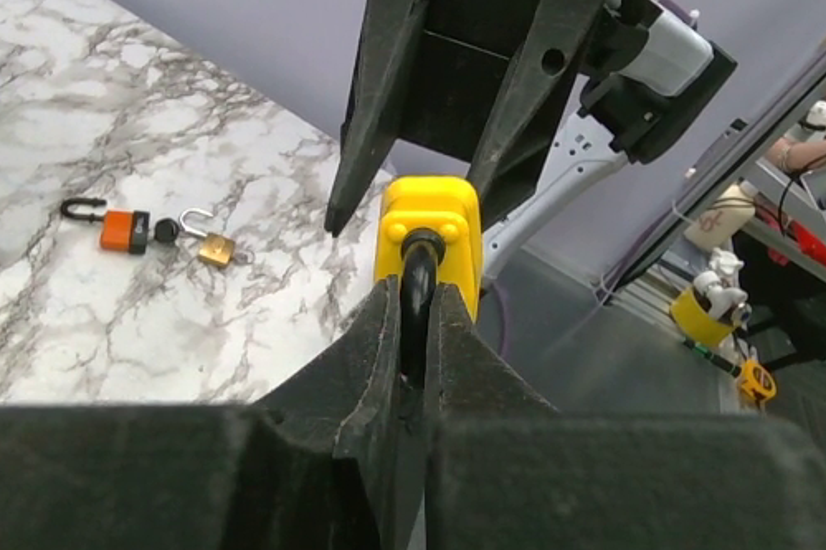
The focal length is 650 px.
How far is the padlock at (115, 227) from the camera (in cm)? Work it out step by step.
Real size ≈ 9.3 cm
Edge pixels: (61, 212), (149, 237)
Size in the image = √((149 - 61)² + (237 - 212)²) = 91 px
Distance from the camera = focal length × real size / size in the image = 650 × 9.3 / 91 = 66.4 cm
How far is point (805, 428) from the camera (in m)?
2.354
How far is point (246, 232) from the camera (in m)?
0.744
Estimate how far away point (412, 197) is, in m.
0.165
